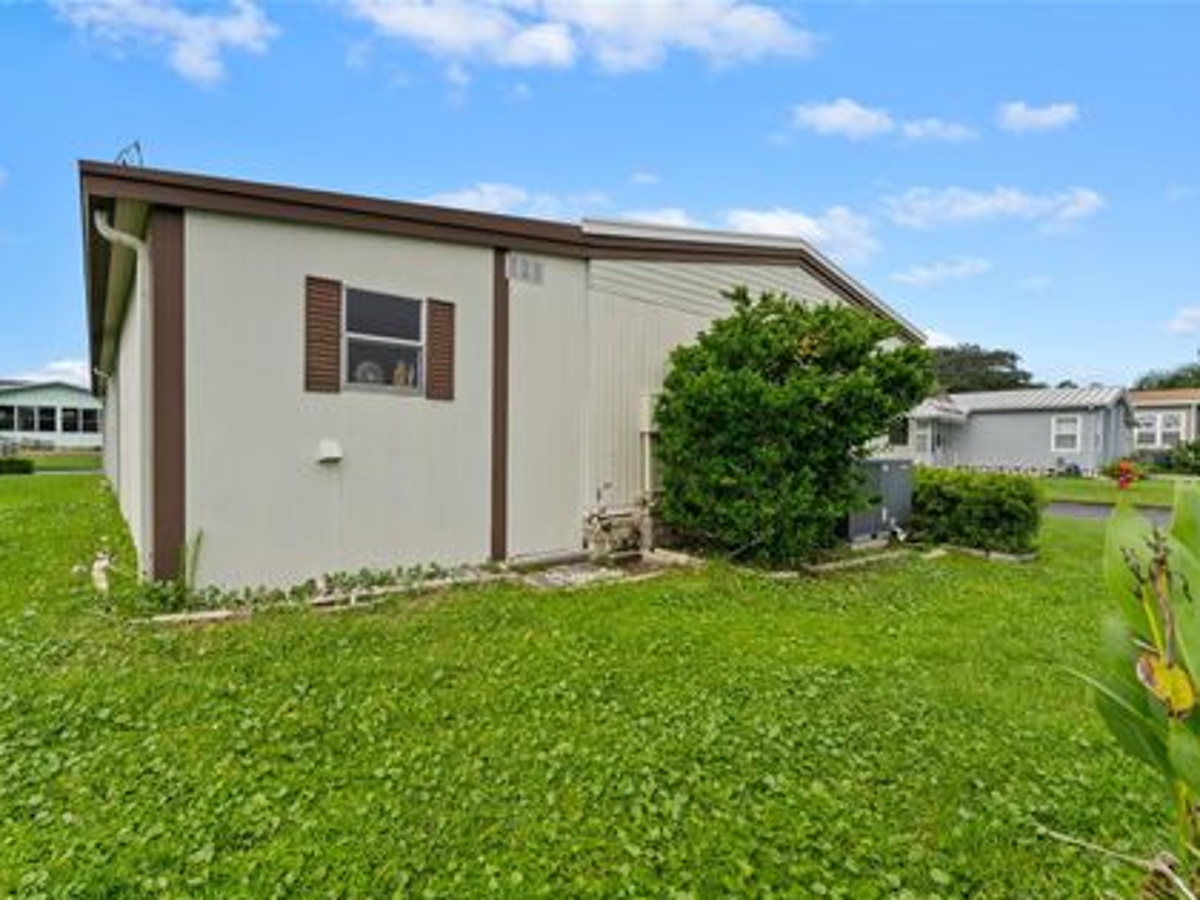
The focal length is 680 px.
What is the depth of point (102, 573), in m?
6.23
